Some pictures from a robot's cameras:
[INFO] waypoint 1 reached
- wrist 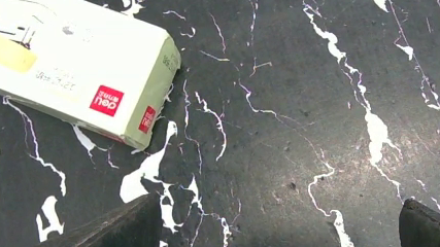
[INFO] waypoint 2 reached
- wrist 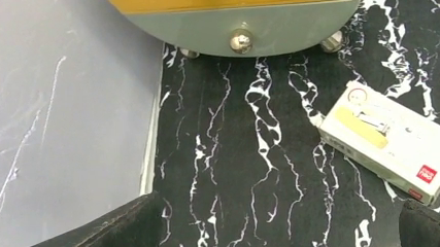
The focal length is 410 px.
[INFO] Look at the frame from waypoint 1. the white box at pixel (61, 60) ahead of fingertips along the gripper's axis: 0.072 m
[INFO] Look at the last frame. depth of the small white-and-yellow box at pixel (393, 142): 0.336 m
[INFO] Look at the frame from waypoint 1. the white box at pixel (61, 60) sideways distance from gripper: Left by 0.101 m
